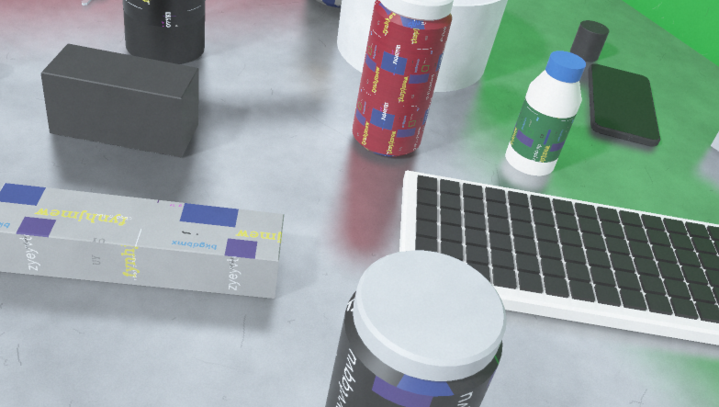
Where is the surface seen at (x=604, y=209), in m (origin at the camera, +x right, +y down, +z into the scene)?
(0.203, 0.005, 0.589)

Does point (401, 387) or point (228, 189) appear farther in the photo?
point (228, 189)

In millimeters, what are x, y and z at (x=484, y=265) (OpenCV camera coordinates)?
(91, 45, 517)

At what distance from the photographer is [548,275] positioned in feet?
1.70

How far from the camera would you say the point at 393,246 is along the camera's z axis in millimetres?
539

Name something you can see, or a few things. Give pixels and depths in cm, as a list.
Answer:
- phone (622,105): 75.0 cm
- box (131,241): 45.0 cm
- bottle (546,115): 60.1 cm
- jar (401,67): 56.5 cm

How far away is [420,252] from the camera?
14.51 inches

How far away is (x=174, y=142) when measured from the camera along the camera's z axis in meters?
0.57

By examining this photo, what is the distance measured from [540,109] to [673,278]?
6.80 inches

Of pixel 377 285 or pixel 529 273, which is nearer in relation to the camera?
pixel 377 285

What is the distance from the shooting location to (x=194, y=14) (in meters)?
0.67

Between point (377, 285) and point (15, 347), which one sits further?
point (15, 347)

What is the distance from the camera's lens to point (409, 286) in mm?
348

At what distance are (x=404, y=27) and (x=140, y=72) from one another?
0.21 m

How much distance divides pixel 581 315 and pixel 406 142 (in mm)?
209

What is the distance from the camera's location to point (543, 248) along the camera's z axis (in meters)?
0.54

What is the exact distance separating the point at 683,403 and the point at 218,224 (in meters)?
0.33

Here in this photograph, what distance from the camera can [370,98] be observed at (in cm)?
59.5
